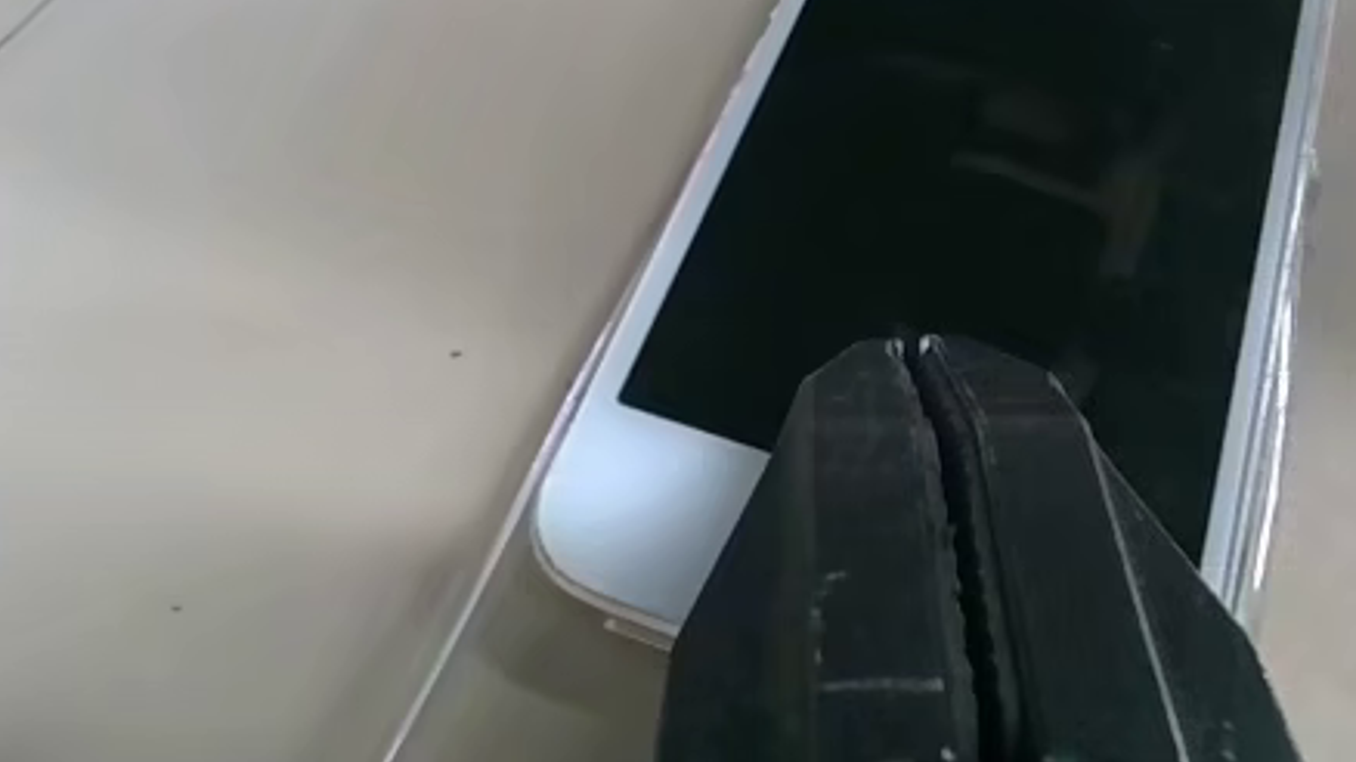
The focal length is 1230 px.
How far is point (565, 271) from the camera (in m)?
0.12
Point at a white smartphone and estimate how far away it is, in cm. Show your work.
Pixel: (1020, 119)
Edges: (696, 164), (1296, 236)
Apparent size = sqrt((1296 - 696)^2 + (236 - 164)^2) = 604 px
Actual size ≈ 5.9 cm
Depth = focal length * actual size / apparent size = 1230 * 5.9 / 604 = 12.0 cm
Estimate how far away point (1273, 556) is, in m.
0.10
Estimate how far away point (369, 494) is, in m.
0.10
